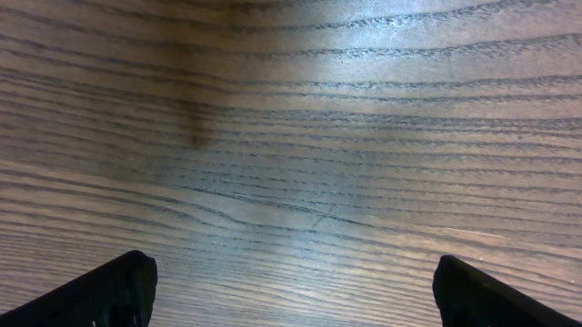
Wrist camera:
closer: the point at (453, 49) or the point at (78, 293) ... point at (78, 293)
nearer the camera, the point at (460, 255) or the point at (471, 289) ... point at (471, 289)
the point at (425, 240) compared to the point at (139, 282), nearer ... point at (139, 282)
